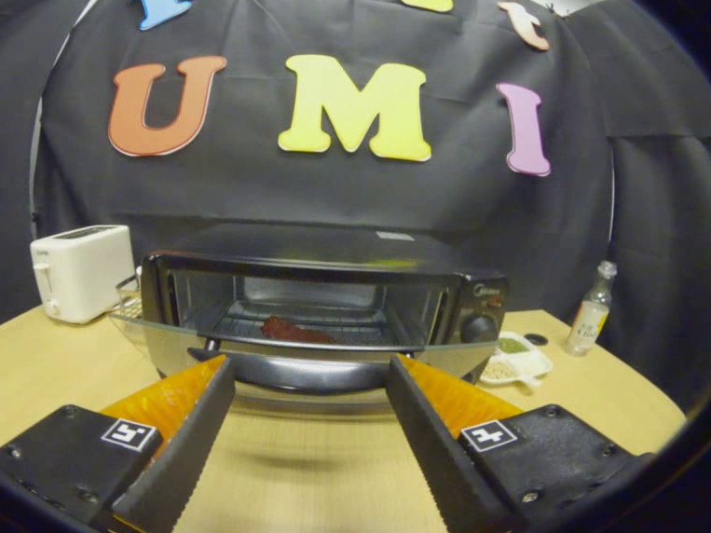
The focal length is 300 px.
- Tell which is farther away: the white toaster located at (80, 271) or pixel (87, 94).
- Pixel (87, 94) is further away.
- Along the viewing direction, how far away is the toaster oven located at (321, 301)?
- Looks like 47.8 cm.
- The small dish located at (516, 358) — depth?
- Its depth is about 41.0 cm.
- Please tell me the depth of pixel (182, 418) as seen from the camera.
- It's roughly 8.1 cm from the lens.
